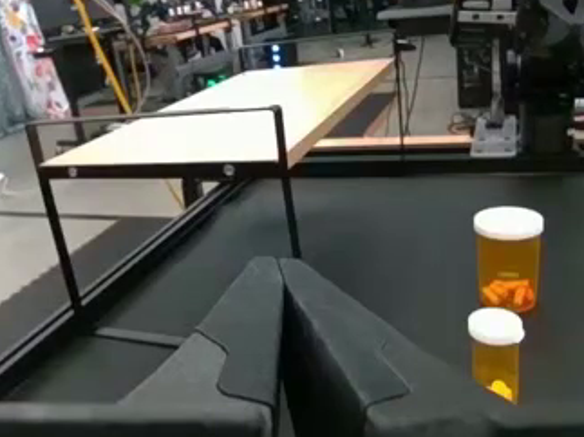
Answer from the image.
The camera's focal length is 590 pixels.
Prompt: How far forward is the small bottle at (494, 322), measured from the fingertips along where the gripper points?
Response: 17.6 cm

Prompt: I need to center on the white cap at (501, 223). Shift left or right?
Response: right

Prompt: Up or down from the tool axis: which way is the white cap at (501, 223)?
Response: down

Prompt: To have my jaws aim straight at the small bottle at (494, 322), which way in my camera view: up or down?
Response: down

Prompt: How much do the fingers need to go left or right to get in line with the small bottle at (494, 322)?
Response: 13.7 cm right

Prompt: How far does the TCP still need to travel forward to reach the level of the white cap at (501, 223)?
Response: 28.7 cm

